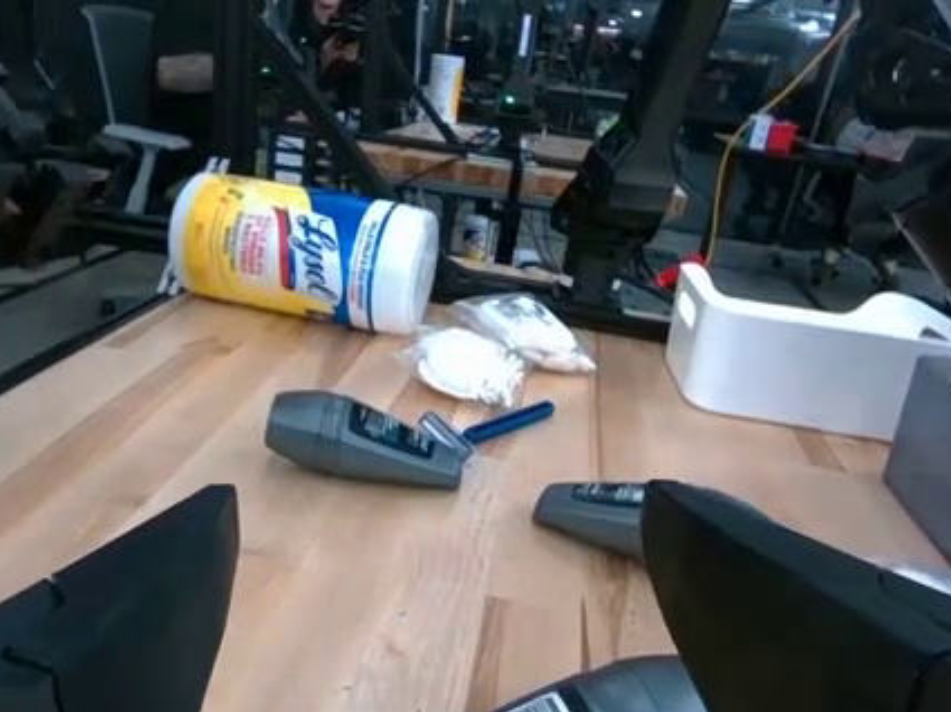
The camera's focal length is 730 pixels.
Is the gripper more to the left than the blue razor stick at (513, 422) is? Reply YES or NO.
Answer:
YES
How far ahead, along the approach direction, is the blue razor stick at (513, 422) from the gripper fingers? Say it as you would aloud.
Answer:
thirty-five centimetres
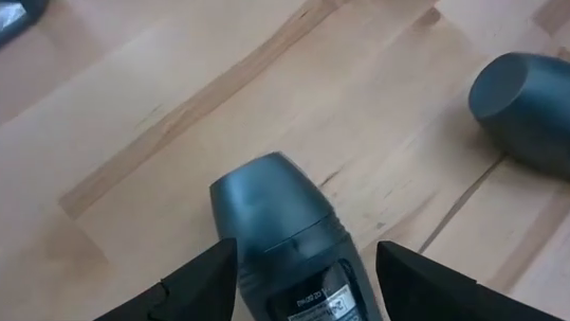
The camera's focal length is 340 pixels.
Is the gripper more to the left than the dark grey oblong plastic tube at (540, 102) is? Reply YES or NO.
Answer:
YES
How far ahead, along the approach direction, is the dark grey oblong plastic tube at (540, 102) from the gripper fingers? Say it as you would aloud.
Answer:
five centimetres
